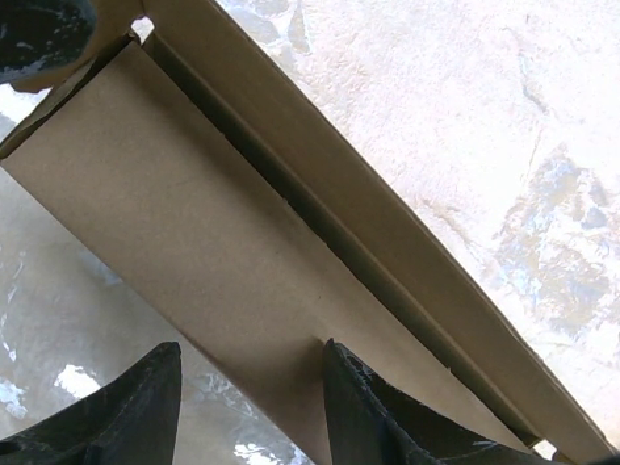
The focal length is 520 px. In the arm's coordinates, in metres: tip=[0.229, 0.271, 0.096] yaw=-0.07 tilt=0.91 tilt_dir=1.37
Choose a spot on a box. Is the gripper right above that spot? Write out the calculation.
Box: at (175, 151)
Where the gripper would land: (249, 353)
Offset right in the picture ≈ -0.022 m
Offset up in the picture ≈ 0.056 m
Picture right, in the arm's axes = (cos(yaw), sin(yaw)) = (cos(-0.07), sin(-0.07)) = (0.998, -0.070)
Picture up, in the arm's axes = (-sin(yaw), cos(yaw)) = (0.070, 0.998)
Move = offset right * picture right + offset up * picture up = -0.022 * (0.998, -0.070) + 0.056 * (0.070, 0.998) = (-0.018, 0.057) m
Target = tip + move = (0.229, 0.271) + (-0.018, 0.057) = (0.211, 0.328) m
Distance to move = sqrt((-0.018)^2 + 0.057^2) = 0.060 m
Lined up (within 0.02 m)? 0.060 >= 0.02, so no
